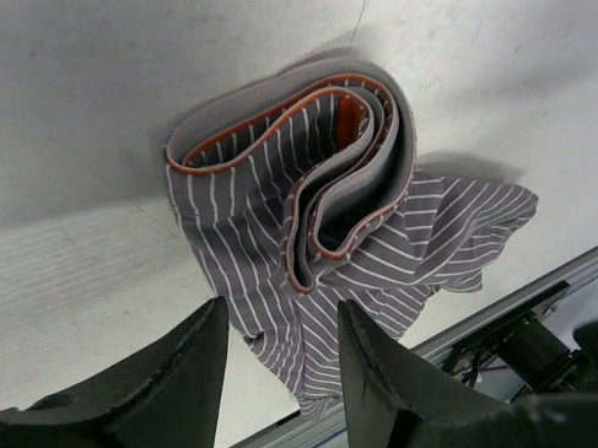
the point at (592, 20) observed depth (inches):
9.9
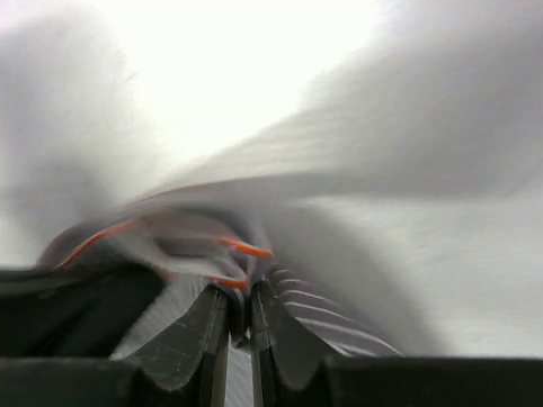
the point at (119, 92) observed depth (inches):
7.1
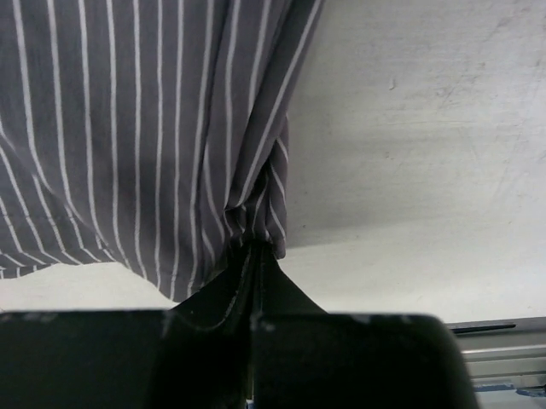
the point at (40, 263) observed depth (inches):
5.8
